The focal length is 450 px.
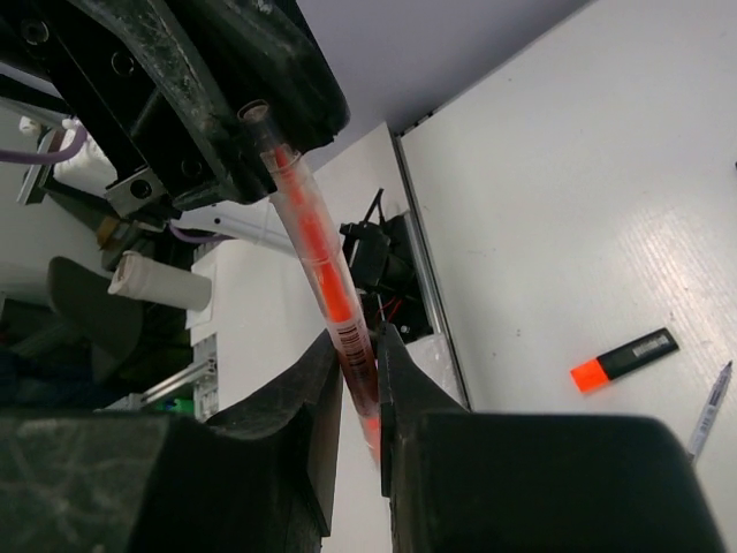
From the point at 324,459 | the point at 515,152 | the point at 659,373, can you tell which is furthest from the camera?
the point at 515,152

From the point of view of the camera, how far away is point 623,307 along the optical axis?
1.595 ft

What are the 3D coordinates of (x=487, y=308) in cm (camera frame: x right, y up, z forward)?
(14.1, -4.5, 58.5)

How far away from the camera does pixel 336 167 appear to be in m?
0.844

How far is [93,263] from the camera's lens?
101.05 inches

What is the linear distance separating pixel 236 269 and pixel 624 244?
73.4 cm

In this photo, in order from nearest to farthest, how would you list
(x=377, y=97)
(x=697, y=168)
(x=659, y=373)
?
(x=659, y=373) < (x=697, y=168) < (x=377, y=97)

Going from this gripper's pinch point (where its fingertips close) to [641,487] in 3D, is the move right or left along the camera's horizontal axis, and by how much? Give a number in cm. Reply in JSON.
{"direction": "right", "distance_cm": 2.4}

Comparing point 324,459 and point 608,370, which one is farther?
point 608,370

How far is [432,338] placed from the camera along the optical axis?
0.615 meters

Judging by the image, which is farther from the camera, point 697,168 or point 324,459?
point 697,168

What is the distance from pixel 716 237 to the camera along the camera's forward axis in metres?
0.451

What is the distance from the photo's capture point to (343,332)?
11.6 cm

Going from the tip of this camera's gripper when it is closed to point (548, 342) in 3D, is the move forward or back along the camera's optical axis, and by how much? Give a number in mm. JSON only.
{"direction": "forward", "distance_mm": 375}

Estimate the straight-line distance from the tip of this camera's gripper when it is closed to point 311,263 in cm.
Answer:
4.8

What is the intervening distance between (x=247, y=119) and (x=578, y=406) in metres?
0.496

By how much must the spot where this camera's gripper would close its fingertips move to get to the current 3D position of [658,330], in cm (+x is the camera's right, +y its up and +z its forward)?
(29.3, -3.9, 31.0)

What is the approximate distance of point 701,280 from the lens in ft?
1.471

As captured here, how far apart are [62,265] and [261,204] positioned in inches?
70.60

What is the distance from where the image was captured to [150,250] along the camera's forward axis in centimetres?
234.1

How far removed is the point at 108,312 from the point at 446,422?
2.275 m

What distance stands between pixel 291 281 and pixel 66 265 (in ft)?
5.066

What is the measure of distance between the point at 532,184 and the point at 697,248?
8.08 inches

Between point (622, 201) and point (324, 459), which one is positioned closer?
point (324, 459)

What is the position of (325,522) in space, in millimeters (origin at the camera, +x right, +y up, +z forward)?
(-8, -38, 68)

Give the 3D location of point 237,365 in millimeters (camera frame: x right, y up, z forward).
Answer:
(-270, -178, 865)

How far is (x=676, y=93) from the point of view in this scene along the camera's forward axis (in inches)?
20.23
